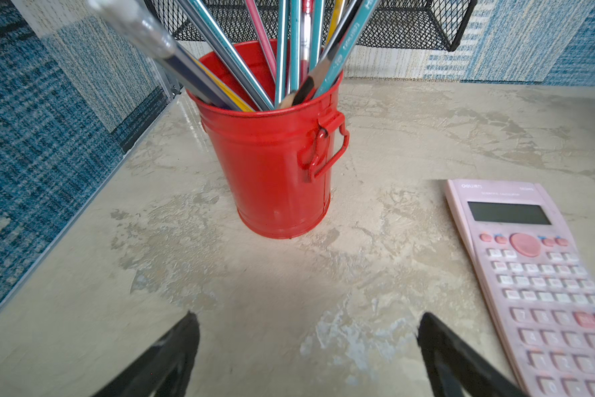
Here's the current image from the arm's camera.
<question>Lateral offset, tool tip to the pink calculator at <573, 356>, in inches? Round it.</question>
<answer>6 to the right</answer>
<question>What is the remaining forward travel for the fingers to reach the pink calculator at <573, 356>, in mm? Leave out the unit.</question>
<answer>15</answer>
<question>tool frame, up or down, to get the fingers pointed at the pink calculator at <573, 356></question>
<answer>down</answer>
